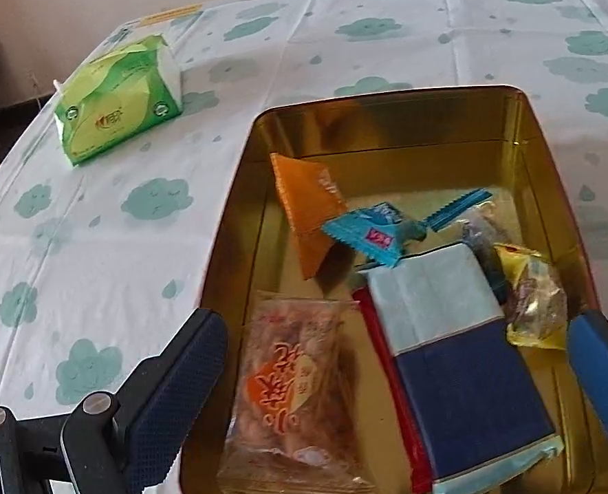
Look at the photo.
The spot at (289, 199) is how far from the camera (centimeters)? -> 22.1 cm
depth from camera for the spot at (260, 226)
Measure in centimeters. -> 27.4 cm
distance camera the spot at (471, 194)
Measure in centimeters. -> 22.3 cm
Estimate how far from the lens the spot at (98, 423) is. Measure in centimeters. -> 7.1 cm
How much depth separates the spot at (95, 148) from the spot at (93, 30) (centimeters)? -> 100.4 cm
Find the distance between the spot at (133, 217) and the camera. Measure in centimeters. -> 32.2 cm
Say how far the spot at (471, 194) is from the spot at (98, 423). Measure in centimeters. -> 21.3 cm
